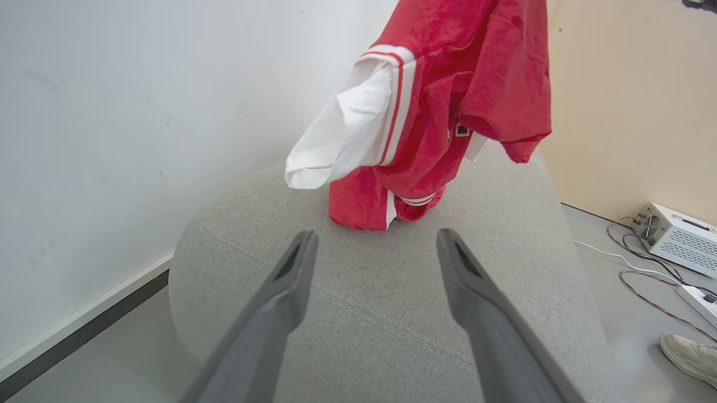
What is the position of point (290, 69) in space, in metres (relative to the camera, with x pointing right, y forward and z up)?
(-0.170, 0.770, 0.335)

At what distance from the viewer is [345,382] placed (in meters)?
0.30

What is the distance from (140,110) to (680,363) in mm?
1339

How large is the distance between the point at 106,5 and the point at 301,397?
555 mm

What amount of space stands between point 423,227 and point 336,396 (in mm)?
222

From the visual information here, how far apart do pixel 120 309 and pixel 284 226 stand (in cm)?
45.2

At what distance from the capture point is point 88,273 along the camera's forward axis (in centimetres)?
48.4

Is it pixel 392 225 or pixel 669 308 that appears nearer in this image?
pixel 392 225

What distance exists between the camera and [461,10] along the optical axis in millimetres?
196

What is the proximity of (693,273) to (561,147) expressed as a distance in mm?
764

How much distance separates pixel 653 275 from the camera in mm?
1066

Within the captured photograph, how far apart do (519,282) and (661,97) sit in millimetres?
1425

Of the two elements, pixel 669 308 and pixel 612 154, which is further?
pixel 612 154

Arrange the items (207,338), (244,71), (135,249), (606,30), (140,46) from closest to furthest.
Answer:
(207,338) → (140,46) → (135,249) → (244,71) → (606,30)

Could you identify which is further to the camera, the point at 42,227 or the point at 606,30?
the point at 606,30

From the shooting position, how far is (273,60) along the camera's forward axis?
70.4cm

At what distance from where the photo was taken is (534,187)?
0.57 meters

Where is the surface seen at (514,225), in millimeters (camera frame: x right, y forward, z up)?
(233, 432, -36)

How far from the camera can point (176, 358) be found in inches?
20.81

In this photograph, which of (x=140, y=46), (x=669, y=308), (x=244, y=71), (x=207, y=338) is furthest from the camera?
(x=669, y=308)

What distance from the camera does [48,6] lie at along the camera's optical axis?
334 millimetres

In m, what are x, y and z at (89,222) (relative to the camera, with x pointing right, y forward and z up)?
(-0.419, 0.460, -0.032)

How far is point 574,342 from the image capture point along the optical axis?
0.969ft
